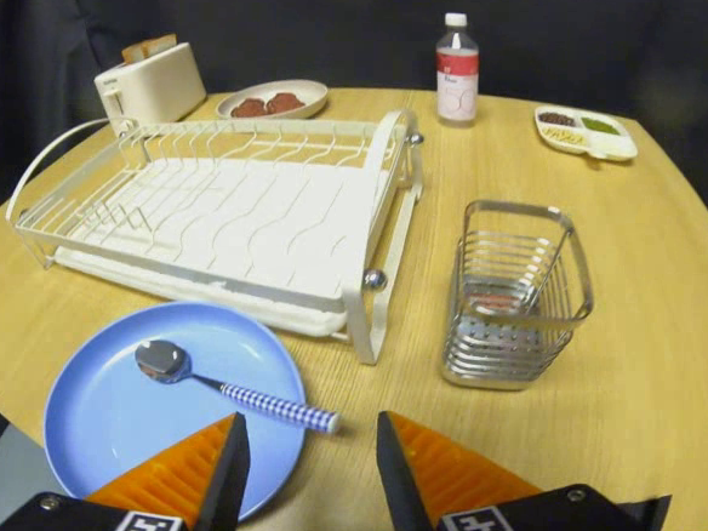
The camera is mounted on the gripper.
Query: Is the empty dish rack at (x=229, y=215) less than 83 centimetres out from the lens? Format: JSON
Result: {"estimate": true}
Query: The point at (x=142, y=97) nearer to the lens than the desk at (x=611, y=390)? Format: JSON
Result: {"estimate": false}
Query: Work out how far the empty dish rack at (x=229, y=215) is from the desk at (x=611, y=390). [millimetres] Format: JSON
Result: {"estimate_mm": 382}
